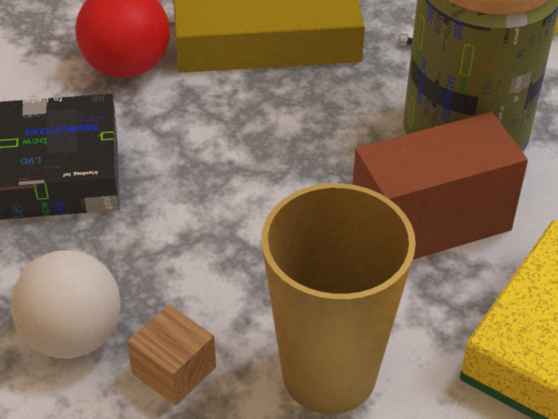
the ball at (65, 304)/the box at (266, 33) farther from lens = the box
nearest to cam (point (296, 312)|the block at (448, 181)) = point (296, 312)
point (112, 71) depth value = 29.6 inches
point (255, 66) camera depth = 30.7 inches
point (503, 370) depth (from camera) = 23.0 inches
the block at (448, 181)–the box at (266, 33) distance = 7.6 inches
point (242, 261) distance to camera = 26.2 inches
